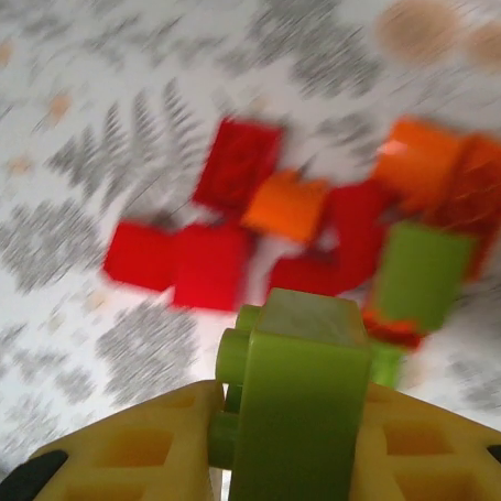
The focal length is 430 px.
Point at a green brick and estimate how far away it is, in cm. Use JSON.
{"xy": [300, 358], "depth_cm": 6.7}
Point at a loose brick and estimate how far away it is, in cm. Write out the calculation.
Location: (244, 171)
Edge pixels: (223, 209), (256, 121)
Size in the image = sqrt((256 - 223)**2 + (209 - 121)**2) = 94 px
True size ~ 4.7 cm
Depth = focal length * true size / size in the image = 430 * 4.7 / 94 = 21.5 cm
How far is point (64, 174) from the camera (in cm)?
25.4
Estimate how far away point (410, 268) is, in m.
0.178
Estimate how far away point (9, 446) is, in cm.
23.7
